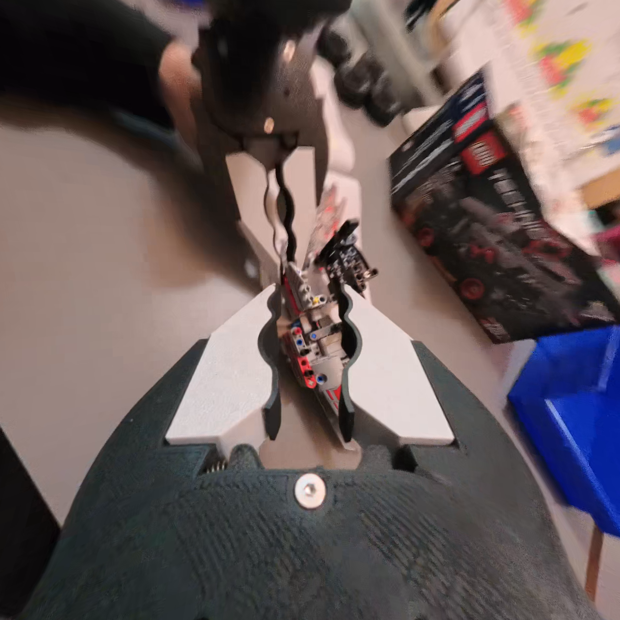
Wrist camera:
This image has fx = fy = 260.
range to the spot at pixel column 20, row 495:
6.0in
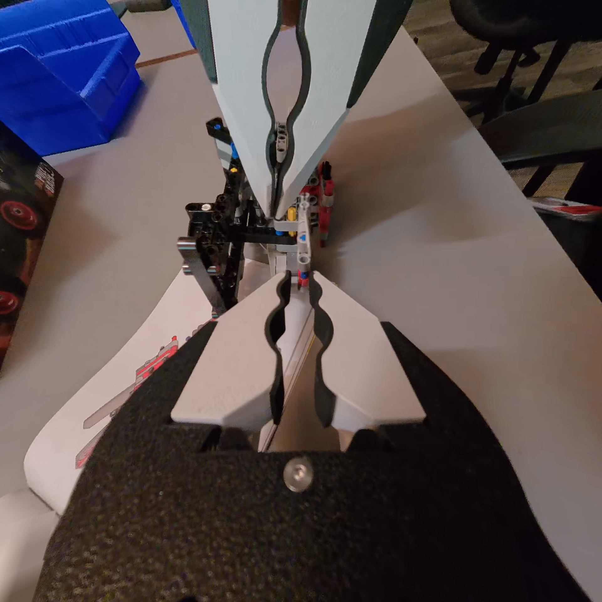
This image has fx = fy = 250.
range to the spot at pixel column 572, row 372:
5.4in
